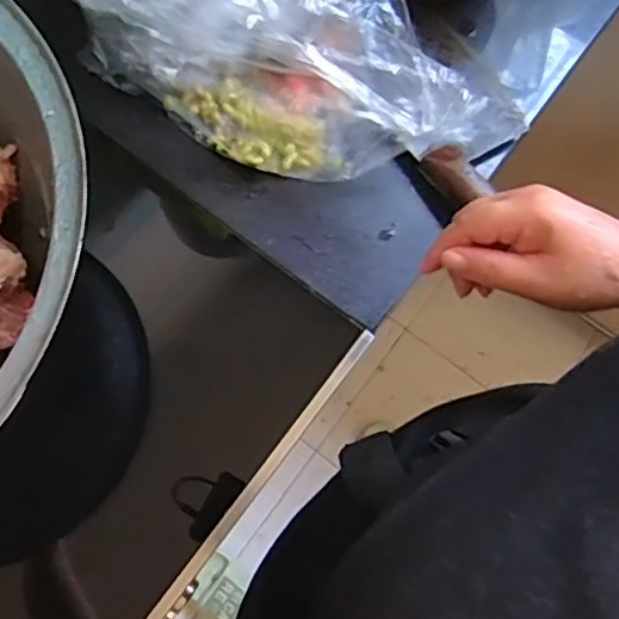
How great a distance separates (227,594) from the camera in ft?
3.812

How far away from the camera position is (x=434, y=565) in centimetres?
24.0

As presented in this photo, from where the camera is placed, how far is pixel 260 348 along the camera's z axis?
106.9cm

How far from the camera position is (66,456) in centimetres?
63.6

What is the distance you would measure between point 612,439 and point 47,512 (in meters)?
0.532

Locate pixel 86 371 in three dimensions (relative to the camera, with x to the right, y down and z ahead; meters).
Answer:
(-0.216, 0.060, 0.653)

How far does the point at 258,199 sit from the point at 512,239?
22.8cm

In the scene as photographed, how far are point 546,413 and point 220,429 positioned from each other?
82.8 centimetres

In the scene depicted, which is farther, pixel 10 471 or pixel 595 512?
pixel 10 471

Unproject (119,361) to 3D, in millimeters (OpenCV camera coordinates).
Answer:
(-190, 52, 679)

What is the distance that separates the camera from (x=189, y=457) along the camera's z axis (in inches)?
40.88

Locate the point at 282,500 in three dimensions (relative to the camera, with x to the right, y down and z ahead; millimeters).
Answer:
(-54, 342, 1267)

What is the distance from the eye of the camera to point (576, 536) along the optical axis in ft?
0.752

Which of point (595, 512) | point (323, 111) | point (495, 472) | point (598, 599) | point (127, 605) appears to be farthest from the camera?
point (127, 605)

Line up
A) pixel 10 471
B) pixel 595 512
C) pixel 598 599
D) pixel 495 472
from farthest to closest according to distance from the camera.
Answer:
pixel 10 471 → pixel 495 472 → pixel 595 512 → pixel 598 599

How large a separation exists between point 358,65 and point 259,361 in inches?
24.60

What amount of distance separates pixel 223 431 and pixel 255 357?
12.3 cm

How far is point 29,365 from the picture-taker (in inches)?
11.81

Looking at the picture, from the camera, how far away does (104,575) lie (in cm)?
95.3

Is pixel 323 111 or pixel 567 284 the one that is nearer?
pixel 567 284

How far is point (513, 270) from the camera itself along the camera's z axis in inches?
15.85

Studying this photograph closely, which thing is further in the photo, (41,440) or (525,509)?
(41,440)

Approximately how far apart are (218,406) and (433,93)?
686mm
